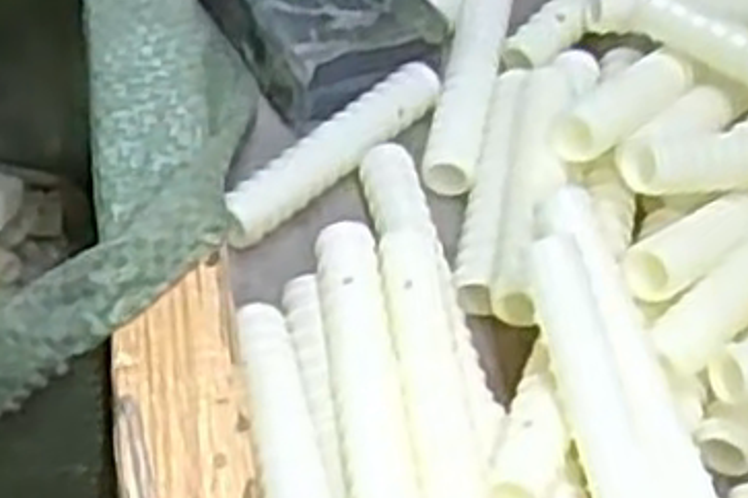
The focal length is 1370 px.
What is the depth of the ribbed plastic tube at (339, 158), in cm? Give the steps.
Opposite edges: (231, 229), (438, 74)
Real size ≈ 6.9 cm
Size in the image = √((438 − 231)² + (229 − 74)²) = 259 px
Depth = focal length × real size / size in the image = 1370 × 6.9 / 259 = 36.5 cm
